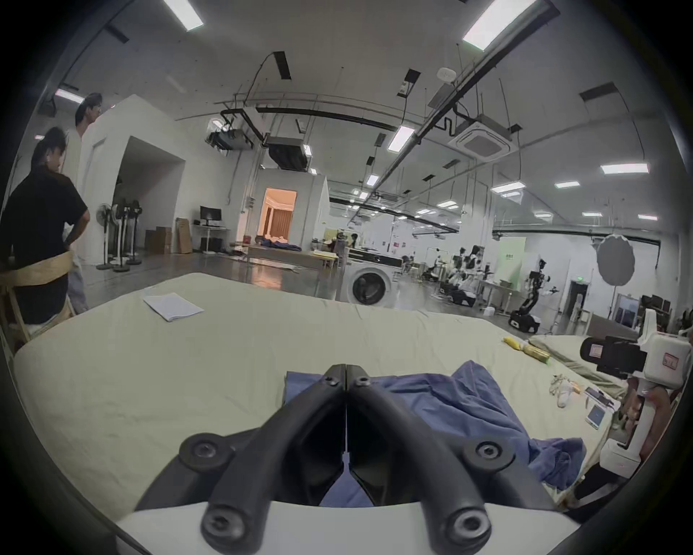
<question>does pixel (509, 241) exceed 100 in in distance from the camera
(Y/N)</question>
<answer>Y.</answer>
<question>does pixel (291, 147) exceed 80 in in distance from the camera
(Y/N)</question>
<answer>Y.</answer>
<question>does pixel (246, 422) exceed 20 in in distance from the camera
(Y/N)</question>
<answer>N.</answer>
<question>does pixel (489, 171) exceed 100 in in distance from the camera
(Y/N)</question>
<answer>Y.</answer>
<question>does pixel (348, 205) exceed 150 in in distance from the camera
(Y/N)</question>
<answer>Y.</answer>
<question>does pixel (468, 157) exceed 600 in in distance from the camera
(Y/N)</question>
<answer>N.</answer>
